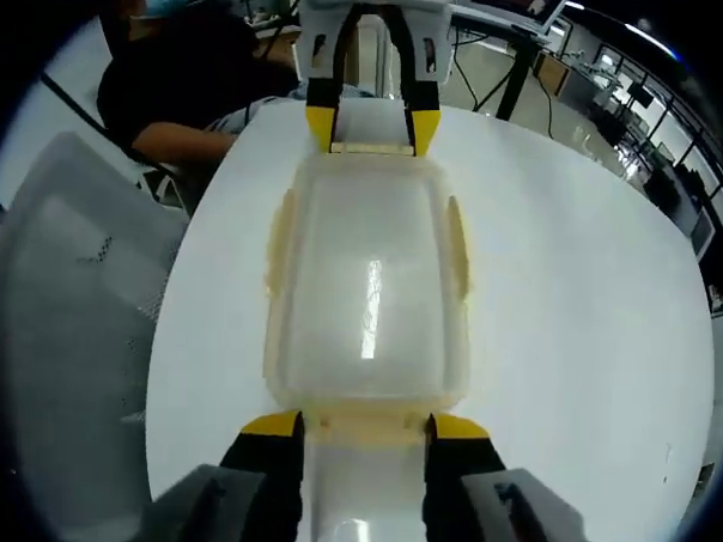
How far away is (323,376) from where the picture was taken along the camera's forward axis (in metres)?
0.12

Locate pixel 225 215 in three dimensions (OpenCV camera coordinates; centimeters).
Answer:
(-10.9, -4.6, 17.9)

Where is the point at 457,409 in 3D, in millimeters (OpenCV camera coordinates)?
(54, 76, 117)

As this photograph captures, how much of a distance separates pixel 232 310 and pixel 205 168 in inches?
18.01

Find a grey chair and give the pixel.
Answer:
(67, 297)

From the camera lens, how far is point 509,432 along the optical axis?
10.9 cm

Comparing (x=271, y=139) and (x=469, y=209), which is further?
(x=271, y=139)

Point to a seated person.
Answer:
(193,75)

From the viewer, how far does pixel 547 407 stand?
0.11 m

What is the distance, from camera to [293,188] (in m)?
0.18

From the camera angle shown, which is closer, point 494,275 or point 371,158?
point 494,275

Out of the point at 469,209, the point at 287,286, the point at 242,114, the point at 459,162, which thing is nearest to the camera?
the point at 287,286

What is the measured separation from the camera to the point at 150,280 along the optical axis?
159 mm

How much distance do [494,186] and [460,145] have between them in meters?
0.06

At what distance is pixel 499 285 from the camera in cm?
15.1

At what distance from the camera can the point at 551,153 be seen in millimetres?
236

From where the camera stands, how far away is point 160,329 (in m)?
0.14

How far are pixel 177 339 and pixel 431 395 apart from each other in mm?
167

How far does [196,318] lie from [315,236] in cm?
10.0
